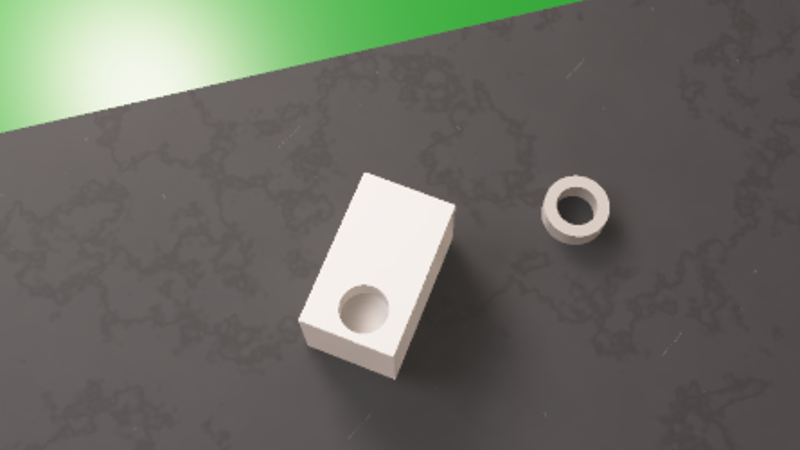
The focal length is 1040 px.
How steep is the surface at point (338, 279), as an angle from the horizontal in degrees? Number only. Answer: 1
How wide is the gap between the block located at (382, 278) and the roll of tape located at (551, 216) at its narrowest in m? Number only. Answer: 0.073
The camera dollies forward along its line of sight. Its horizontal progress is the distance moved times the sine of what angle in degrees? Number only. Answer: 21
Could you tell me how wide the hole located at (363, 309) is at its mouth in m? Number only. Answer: 0.036
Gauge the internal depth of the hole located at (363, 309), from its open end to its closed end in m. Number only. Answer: 0.020
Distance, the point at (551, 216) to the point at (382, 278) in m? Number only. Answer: 0.153
